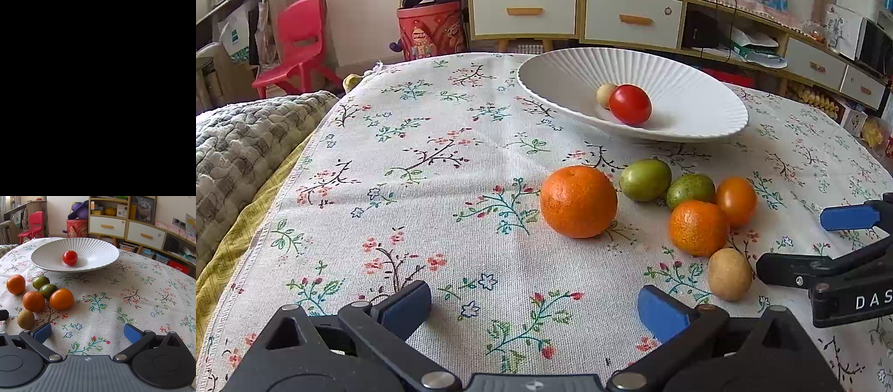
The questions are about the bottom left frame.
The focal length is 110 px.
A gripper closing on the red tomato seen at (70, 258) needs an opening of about 36 millimetres.
